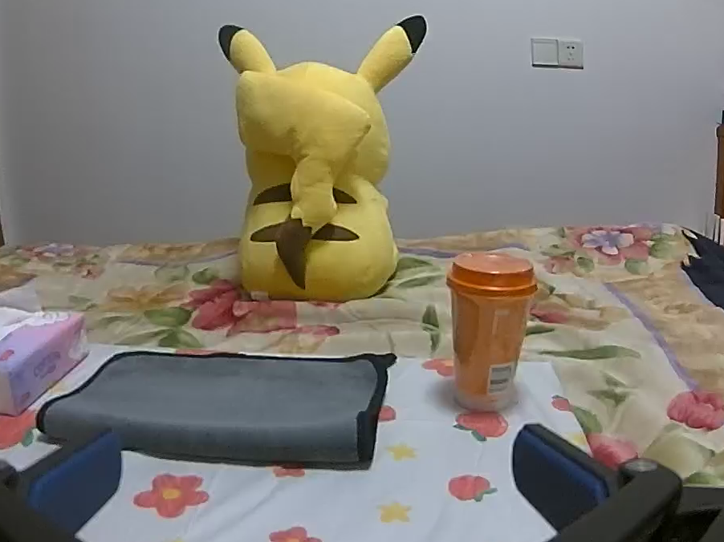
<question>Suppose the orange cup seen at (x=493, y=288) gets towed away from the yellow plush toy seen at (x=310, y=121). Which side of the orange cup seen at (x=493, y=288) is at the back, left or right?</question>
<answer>left</answer>
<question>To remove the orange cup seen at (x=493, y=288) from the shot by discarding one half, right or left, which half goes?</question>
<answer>right</answer>
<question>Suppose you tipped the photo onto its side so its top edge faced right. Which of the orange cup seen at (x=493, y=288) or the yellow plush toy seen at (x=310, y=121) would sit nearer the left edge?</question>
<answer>the orange cup</answer>
